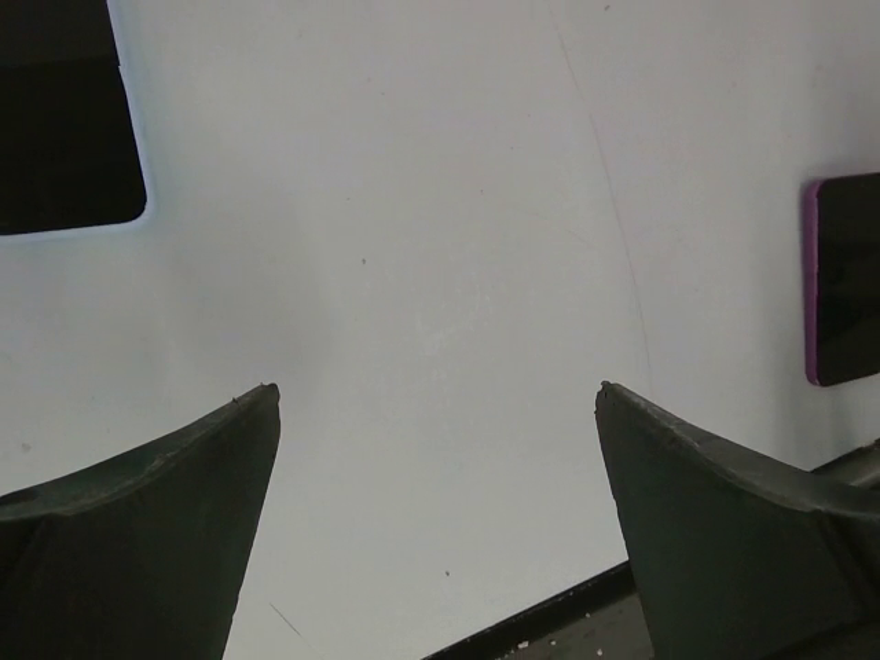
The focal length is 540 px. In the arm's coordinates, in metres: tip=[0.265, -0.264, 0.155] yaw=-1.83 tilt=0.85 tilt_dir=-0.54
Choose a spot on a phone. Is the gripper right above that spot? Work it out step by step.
Phone: pixel (842, 206)
Where the gripper would land: (359, 341)
Offset right in the image: about 0.335 m
Offset up in the image: about 0.082 m
Image right, in the arm's axes = (cos(yaw), sin(yaw)) = (cos(-1.83), sin(-1.83)) = (-0.256, -0.967)
Image up, in the arm's axes = (-sin(yaw), cos(yaw)) = (0.967, -0.256)
Move = offset right * image right + offset up * image up = 0.335 * (-0.256, -0.967) + 0.082 * (0.967, -0.256) = (-0.006, -0.345) m
Target = tip + move = (0.265, -0.264) + (-0.006, -0.345) = (0.259, -0.609) m
Length of the move = sqrt((-0.006)^2 + (-0.345)^2) = 0.345 m
Lined up (within 0.02 m)? 0.345 >= 0.02, so no
